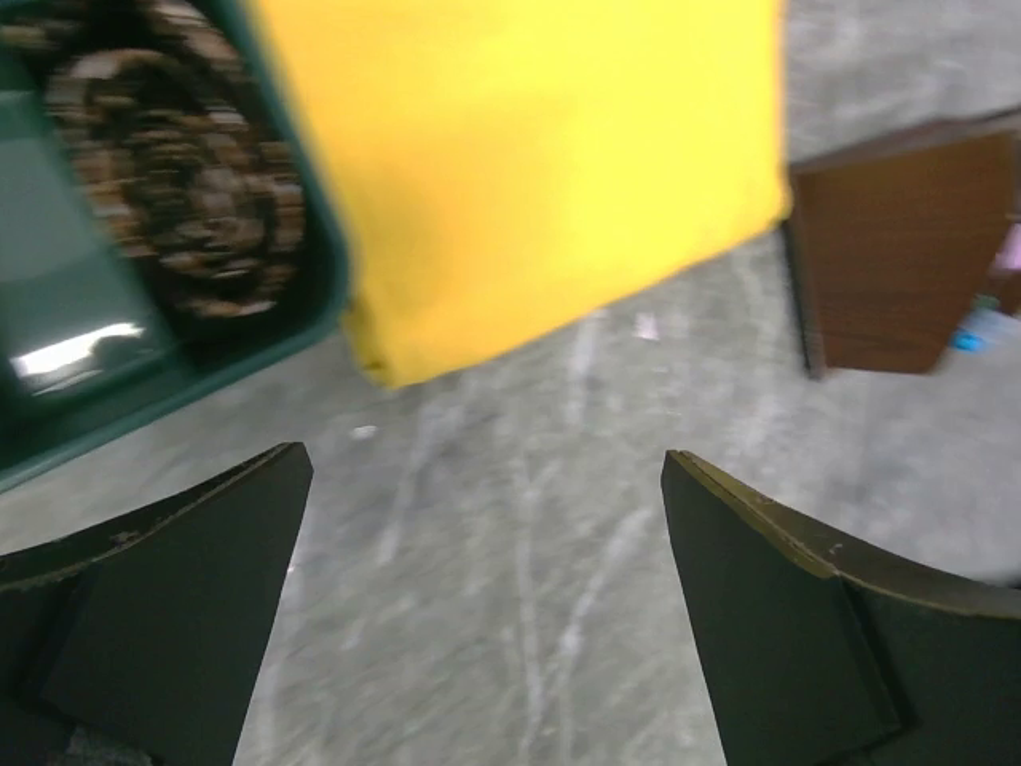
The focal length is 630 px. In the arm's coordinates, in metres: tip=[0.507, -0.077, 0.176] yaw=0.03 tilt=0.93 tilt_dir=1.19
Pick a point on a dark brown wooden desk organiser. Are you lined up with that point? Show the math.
Dark brown wooden desk organiser: at (898, 224)
Going straight down, the gripper lands at: (337, 408)
Offset right in the picture: about 0.289 m
Offset up in the picture: about 0.099 m
Picture right, in the arm's axes = (cos(yaw), sin(yaw)) = (cos(0.03), sin(0.03)) = (1.000, 0.030)
Picture up, in the arm's axes = (-sin(yaw), cos(yaw)) = (-0.030, 1.000)
Move = offset right * picture right + offset up * picture up = 0.289 * (1.000, 0.030) + 0.099 * (-0.030, 1.000) = (0.286, 0.108) m
Goal = tip + move = (0.507, -0.077) + (0.286, 0.108) = (0.793, 0.031) m
Length of the move = sqrt(0.286^2 + 0.108^2) = 0.306 m
Lined up (within 0.02 m)? 0.306 >= 0.02, so no
